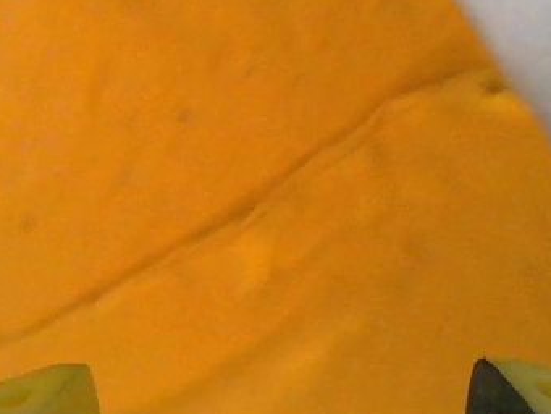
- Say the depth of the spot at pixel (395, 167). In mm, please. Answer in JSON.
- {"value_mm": 206}
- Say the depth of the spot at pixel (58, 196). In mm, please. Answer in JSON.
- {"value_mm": 275}
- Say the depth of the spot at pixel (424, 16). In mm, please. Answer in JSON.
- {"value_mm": 193}
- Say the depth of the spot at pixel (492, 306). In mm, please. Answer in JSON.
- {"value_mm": 203}
